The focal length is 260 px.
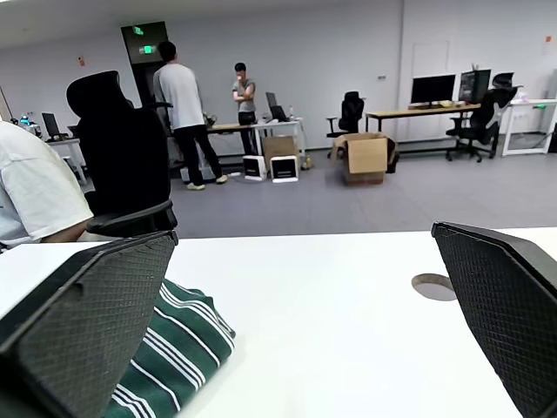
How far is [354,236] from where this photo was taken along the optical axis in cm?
42.1

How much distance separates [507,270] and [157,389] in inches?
9.54

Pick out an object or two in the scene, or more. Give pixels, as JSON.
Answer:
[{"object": "black office chair", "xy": [123, 148]}, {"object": "cardboard box", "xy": [367, 156]}]

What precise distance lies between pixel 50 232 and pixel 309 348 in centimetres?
100.2

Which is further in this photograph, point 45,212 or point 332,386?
point 45,212

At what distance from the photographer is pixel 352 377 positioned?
21.9 cm

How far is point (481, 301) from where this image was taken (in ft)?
0.241

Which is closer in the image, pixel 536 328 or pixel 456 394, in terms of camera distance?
pixel 536 328

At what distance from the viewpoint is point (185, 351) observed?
227mm

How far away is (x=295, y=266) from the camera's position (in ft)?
1.195

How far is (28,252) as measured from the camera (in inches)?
20.75

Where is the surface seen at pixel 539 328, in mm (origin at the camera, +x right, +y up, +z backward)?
(53, -23, -56)

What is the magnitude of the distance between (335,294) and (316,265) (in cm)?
6.3

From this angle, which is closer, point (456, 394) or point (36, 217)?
point (456, 394)

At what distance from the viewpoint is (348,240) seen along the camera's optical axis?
0.412m

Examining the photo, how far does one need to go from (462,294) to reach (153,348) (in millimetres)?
235

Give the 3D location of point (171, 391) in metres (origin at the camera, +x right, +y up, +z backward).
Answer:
(-0.093, -0.132, -0.208)

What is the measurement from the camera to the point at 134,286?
74 millimetres
